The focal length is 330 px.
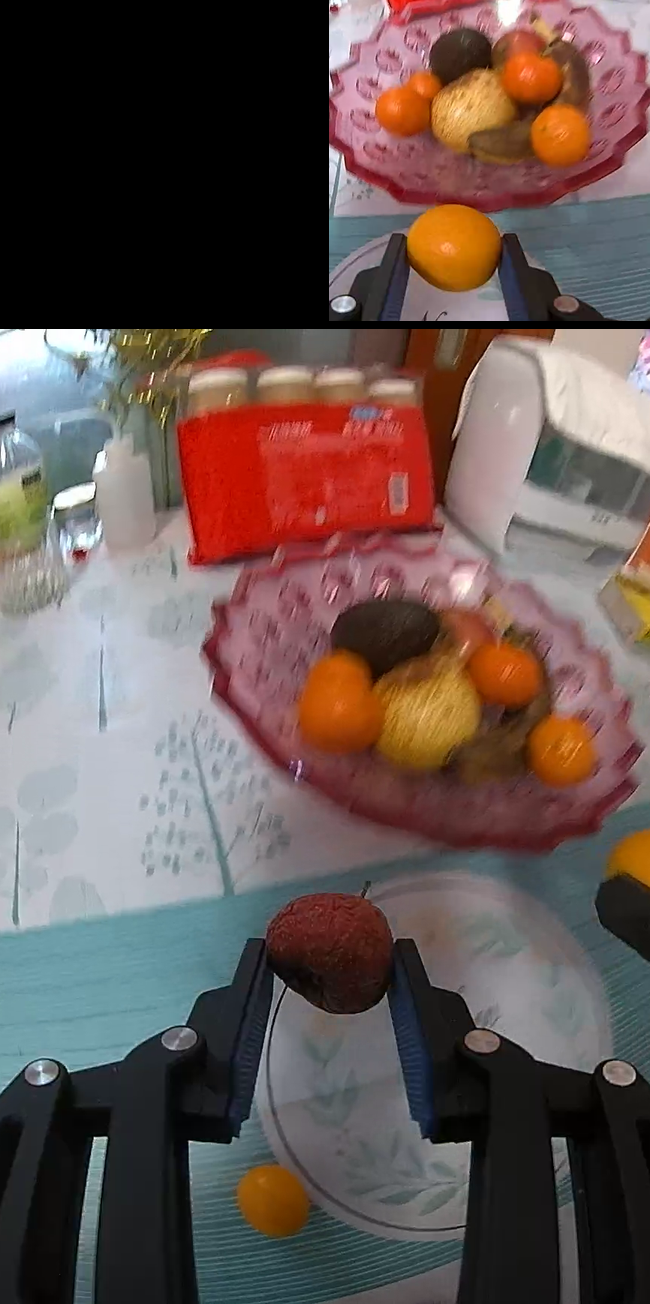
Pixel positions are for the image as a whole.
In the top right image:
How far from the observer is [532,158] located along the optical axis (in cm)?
23.6

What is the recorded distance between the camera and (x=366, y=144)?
235mm

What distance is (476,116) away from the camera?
0.785 ft

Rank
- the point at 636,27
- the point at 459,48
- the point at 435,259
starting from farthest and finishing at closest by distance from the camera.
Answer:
the point at 636,27
the point at 459,48
the point at 435,259

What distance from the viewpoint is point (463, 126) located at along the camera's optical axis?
24.1 cm

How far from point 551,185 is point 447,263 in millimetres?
98

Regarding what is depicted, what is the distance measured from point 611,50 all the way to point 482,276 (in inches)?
9.78

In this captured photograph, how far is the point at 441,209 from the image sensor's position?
11.4 centimetres

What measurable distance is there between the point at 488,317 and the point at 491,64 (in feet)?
0.688

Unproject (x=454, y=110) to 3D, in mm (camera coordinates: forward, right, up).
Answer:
(240, -26, 38)

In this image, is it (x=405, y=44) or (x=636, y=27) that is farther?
(x=636, y=27)

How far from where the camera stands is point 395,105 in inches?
9.51

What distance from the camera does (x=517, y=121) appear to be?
0.801 ft

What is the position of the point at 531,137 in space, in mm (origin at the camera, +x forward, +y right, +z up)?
(216, 28, 15)

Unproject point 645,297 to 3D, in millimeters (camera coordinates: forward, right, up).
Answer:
(200, 115, -98)

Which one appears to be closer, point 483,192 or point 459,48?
point 483,192

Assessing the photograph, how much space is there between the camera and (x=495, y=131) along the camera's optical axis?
23.2cm

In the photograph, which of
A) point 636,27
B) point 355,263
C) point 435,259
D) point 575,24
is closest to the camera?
point 435,259

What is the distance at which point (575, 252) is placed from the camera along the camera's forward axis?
22.6 centimetres

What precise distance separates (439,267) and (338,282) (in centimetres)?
16.5

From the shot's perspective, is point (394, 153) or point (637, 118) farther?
point (394, 153)

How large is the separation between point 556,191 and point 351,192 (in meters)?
0.184

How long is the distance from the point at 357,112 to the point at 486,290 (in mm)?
178
